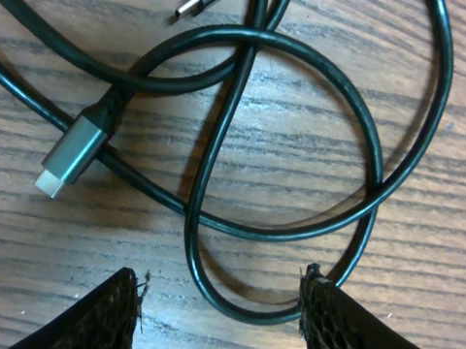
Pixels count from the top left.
the plug seen at (69, 159) aperture needed (meters):
0.011
the plug seen at (69, 159) longest visible dimension (meters):
0.034
